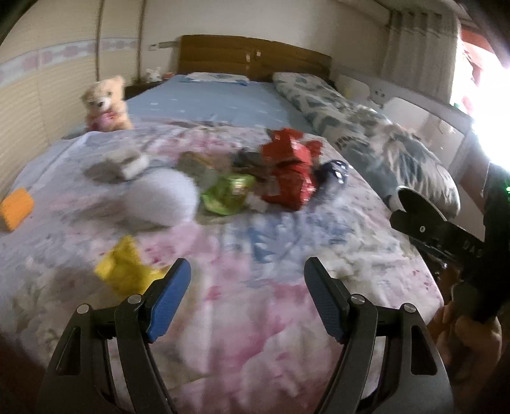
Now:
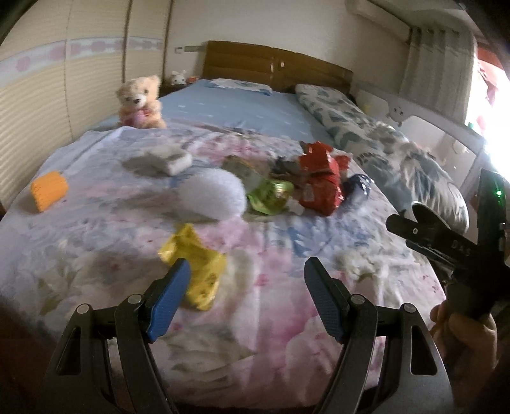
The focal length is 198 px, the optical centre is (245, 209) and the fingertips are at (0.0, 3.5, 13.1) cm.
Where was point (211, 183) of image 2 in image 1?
[157, 186]
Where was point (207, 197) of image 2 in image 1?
[155, 202]
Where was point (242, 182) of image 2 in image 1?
[196, 180]
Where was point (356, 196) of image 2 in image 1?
[331, 186]
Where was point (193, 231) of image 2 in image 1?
[130, 244]
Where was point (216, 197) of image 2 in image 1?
[164, 201]
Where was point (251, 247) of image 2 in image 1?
[203, 255]
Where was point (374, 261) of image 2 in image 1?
[353, 260]
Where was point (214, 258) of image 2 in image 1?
[147, 275]
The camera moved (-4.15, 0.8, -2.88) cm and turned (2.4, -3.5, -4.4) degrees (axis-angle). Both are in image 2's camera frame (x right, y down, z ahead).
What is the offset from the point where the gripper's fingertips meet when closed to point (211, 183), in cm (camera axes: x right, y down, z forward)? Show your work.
Same point in image 1: (157, 186)
Lens distortion: too large to triangulate
Depth by eye ≈ 22.6 cm
Right of the camera = (x - centre x) * depth / focal length = (211 - 245) * 22.6 / 198 = -3.9 cm
Down from the camera = (y - centre y) * depth / focal length = (183 - 209) * 22.6 / 198 = -3.0 cm
From the fingertips = (right, down, depth) - fingertips = (-3.9, -3.0, 22.6) - (0.0, 3.5, 13.1) = (-3.9, -6.5, 9.5) cm
If I closed now, would that point be between the fingertips? no
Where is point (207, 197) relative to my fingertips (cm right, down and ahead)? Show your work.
Same point in image 1: (155, 202)
Lens distortion: too large to triangulate
Depth by eye ≈ 23.0 cm
Right of the camera = (x - centre x) * depth / focal length = (207 - 245) * 23.0 / 198 = -4.4 cm
Down from the camera = (y - centre y) * depth / focal length = (197 - 209) * 23.0 / 198 = -1.4 cm
From the fingertips = (right, down, depth) - fingertips = (-4.4, -1.4, 23.0) - (0.0, 3.5, 13.1) = (-4.4, -4.9, 9.9) cm
If I closed now, would that point be between the fingertips? no
